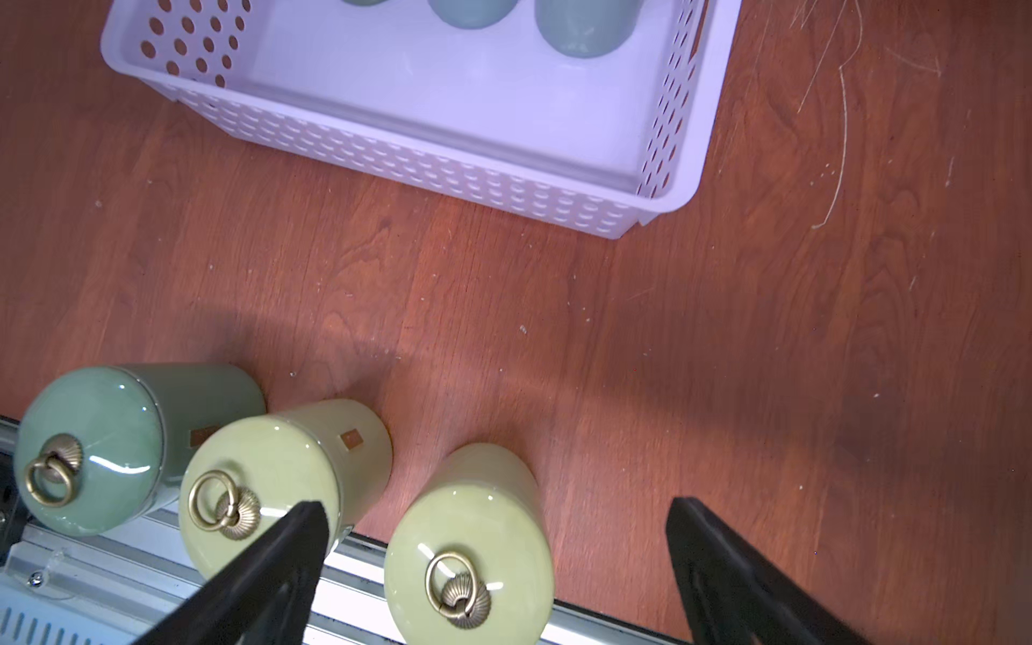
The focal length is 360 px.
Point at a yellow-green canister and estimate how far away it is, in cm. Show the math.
Position in the image: (474, 557)
Edge pixels: (389, 543), (547, 543)
Apparent size = 547 − 389 = 158 px
Physical size ≈ 6.9 cm
Distance from the camera = focal length × physical size / apparent size = 360 × 6.9 / 158 = 15.7 cm
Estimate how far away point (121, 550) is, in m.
0.252
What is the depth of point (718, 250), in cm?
25.6
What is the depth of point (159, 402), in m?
0.187
